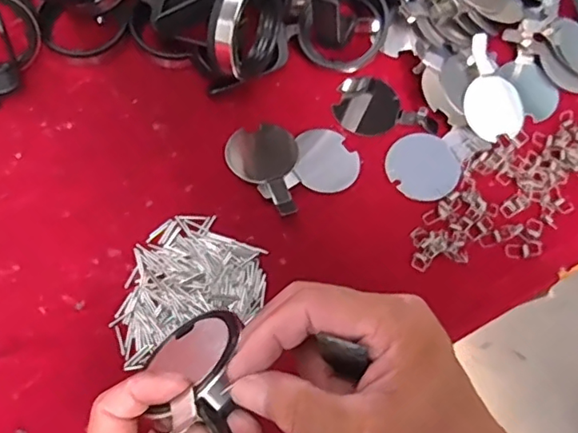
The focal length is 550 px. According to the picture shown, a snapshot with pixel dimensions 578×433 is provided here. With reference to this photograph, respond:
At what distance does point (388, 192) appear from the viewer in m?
0.431

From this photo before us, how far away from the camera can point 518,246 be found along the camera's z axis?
16.82 inches

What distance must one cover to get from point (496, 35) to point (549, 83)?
61 mm

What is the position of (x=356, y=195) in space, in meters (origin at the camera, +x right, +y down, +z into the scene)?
(0.051, -0.016, 0.421)

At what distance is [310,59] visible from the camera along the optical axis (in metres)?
0.454

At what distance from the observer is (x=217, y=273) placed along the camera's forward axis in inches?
15.16

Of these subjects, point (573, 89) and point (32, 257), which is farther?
point (573, 89)

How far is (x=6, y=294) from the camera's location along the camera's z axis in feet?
1.204

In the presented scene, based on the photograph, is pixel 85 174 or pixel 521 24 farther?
pixel 521 24

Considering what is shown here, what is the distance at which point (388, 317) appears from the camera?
0.237 meters

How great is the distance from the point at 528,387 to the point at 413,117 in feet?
2.888

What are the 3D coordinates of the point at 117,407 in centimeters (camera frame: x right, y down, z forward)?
(-8.4, 9.4, 26.5)

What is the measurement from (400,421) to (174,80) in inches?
12.61

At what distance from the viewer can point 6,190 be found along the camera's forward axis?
394 millimetres

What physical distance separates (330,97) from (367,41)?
0.071m

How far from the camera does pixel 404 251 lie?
0.414m

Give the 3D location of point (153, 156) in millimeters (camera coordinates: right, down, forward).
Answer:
(-104, -46, 417)

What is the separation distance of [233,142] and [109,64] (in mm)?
123

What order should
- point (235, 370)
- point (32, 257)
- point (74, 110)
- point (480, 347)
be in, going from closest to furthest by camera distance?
point (235, 370) → point (32, 257) → point (74, 110) → point (480, 347)

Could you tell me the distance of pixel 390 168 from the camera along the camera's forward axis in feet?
1.442

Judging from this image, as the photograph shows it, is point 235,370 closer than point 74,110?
Yes

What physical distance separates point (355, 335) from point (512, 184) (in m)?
0.267

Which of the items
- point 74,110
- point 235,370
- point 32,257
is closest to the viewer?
point 235,370
